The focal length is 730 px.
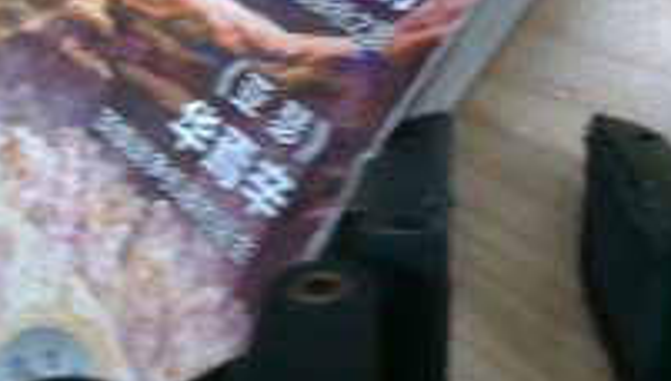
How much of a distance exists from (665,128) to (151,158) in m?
0.075

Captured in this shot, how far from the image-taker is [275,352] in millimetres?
64

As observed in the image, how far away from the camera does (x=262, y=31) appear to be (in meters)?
0.097

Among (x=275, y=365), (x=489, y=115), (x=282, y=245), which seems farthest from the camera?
(x=489, y=115)

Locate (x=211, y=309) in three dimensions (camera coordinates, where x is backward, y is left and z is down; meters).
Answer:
(-0.096, 0.015, 0.015)

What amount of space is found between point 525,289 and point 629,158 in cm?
3.3

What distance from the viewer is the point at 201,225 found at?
0.097 m

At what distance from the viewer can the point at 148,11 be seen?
0.104 m

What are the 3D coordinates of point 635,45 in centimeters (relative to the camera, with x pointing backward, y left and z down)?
(-10.8, -4.8, -2.3)

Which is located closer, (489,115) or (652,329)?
(652,329)

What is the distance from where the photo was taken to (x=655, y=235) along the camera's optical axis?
2.81 inches

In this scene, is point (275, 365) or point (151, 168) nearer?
point (275, 365)

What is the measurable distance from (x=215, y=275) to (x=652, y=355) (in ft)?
0.177

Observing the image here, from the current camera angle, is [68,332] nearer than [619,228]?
No

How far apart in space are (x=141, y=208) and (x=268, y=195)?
18mm

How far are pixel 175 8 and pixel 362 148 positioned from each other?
0.035 m

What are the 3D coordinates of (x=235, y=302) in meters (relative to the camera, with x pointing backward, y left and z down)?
(-0.095, 0.012, 0.014)

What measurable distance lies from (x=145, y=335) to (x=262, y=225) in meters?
0.022

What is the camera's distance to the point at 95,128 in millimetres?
105

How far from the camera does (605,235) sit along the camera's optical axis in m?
0.083

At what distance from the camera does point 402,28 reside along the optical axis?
9.1cm

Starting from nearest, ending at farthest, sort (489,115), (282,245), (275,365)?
(275,365), (282,245), (489,115)

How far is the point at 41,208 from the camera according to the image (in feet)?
0.349
